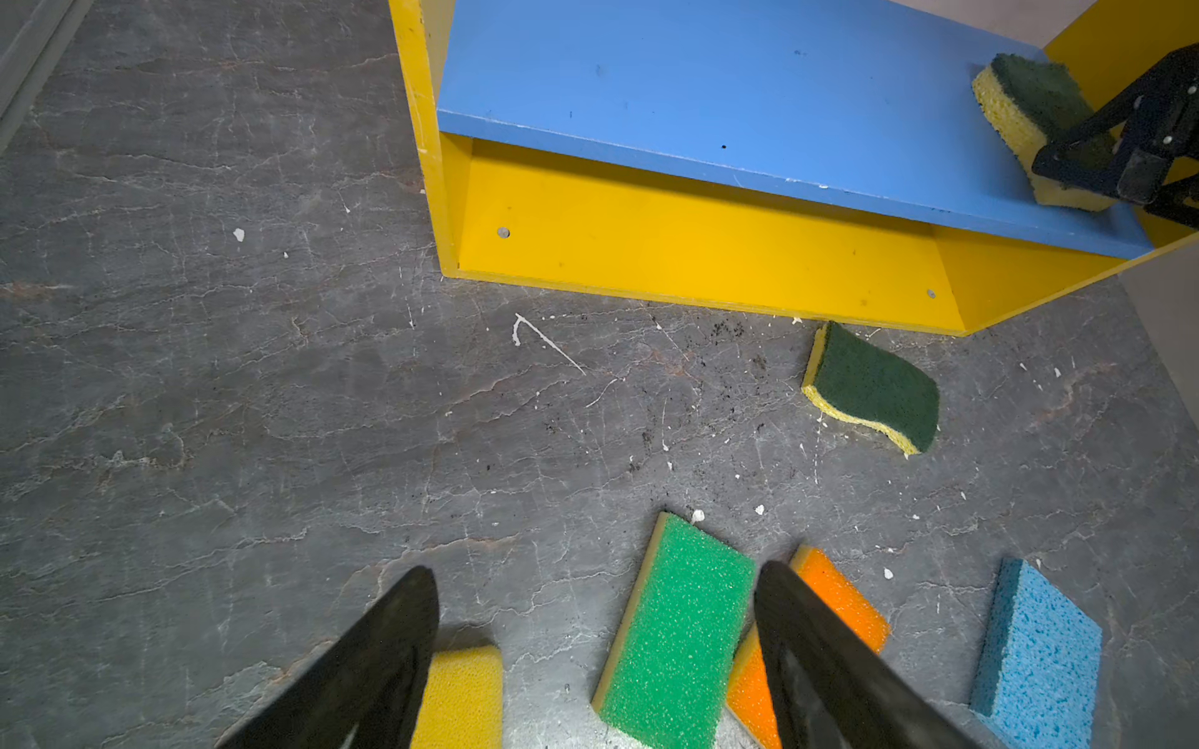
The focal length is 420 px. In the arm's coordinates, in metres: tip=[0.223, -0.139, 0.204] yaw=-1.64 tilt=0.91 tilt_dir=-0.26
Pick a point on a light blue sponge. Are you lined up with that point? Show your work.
Light blue sponge: pixel (1038, 666)
Where the gripper would land if lowered straight down: (524, 571)
Gap right in the picture ~ 0.374 m
Gap up in the picture ~ -0.065 m
Picture right, in the arm's axes = (cos(yaw), sin(yaw)) = (cos(-1.64), sin(-1.64)) = (-0.069, -0.998)
Picture up, in the arm's axes = (-sin(yaw), cos(yaw)) = (0.998, -0.069)
Move = gap right * picture right + gap up * picture up = 0.374 * (-0.069, -0.998) + (-0.065) * (0.998, -0.069) = (-0.091, -0.369) m
New position = tip + move = (0.223, -0.139) + (-0.091, -0.369) = (0.132, -0.508) m
Distance to move = sqrt((-0.091)**2 + (-0.369)**2) = 0.380 m
Lined up (within 0.02 m)? 0.380 >= 0.02, so no
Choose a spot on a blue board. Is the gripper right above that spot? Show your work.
Blue board: pixel (814, 100)
Where the gripper would land if lowered straight down: (524, 571)
Gap right in the picture ~ 0.154 m
Gap up in the picture ~ 0.254 m
Picture right, in the arm's axes = (cos(yaw), sin(yaw)) = (cos(-1.64), sin(-1.64)) = (-0.069, -0.998)
Picture up, in the arm's axes = (-sin(yaw), cos(yaw)) = (0.998, -0.069)
Move = gap right * picture right + gap up * picture up = 0.154 * (-0.069, -0.998) + 0.254 * (0.998, -0.069) = (0.243, -0.171) m
New position = tip + move = (0.223, -0.139) + (0.243, -0.171) = (0.466, -0.310) m
Distance to move = sqrt(0.243**2 + (-0.171)**2) = 0.297 m
Lined up (within 0.02 m)? 0.297 >= 0.02, so no
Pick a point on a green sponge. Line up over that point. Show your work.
Green sponge: pixel (664, 682)
Where the gripper would land if lowered straight down: (524, 571)
Gap right in the picture ~ 0.083 m
Gap up in the picture ~ -0.056 m
Picture right, in the arm's axes = (cos(yaw), sin(yaw)) = (cos(-1.64), sin(-1.64)) = (-0.069, -0.998)
Picture up, in the arm's axes = (-sin(yaw), cos(yaw)) = (0.998, -0.069)
Move = gap right * picture right + gap up * picture up = 0.083 * (-0.069, -0.998) + (-0.056) * (0.998, -0.069) = (-0.062, -0.079) m
New position = tip + move = (0.223, -0.139) + (-0.062, -0.079) = (0.161, -0.218) m
Distance to move = sqrt((-0.062)**2 + (-0.079)**2) = 0.100 m
Lined up before moving (within 0.02 m)? 0.100 >= 0.02, so no
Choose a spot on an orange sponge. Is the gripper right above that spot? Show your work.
Orange sponge: pixel (751, 706)
Where the gripper would land if lowered straight down: (524, 571)
Gap right in the picture ~ 0.138 m
Gap up in the picture ~ -0.071 m
Picture right, in the arm's axes = (cos(yaw), sin(yaw)) = (cos(-1.64), sin(-1.64)) = (-0.069, -0.998)
Picture up, in the arm's axes = (-sin(yaw), cos(yaw)) = (0.998, -0.069)
Move = gap right * picture right + gap up * picture up = 0.138 * (-0.069, -0.998) + (-0.071) * (0.998, -0.069) = (-0.080, -0.133) m
New position = tip + move = (0.223, -0.139) + (-0.080, -0.133) = (0.143, -0.272) m
Distance to move = sqrt((-0.080)**2 + (-0.133)**2) = 0.155 m
Lined up (within 0.02 m)? 0.155 >= 0.02, so no
